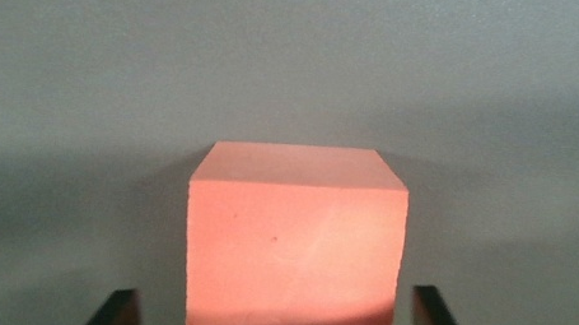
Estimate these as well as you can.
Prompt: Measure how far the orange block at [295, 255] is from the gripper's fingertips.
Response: 34 millimetres

